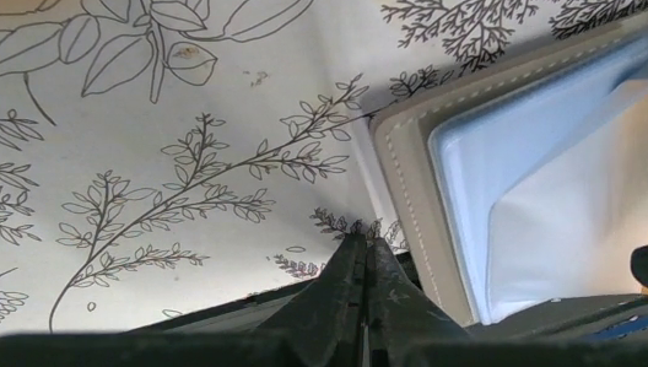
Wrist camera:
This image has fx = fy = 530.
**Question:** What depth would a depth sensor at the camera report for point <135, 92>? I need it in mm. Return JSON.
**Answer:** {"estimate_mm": 107}

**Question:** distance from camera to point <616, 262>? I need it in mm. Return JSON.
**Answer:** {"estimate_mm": 155}

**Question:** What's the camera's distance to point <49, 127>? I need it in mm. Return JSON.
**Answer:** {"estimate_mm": 109}

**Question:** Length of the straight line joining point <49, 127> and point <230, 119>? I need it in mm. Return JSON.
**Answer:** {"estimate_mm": 35}

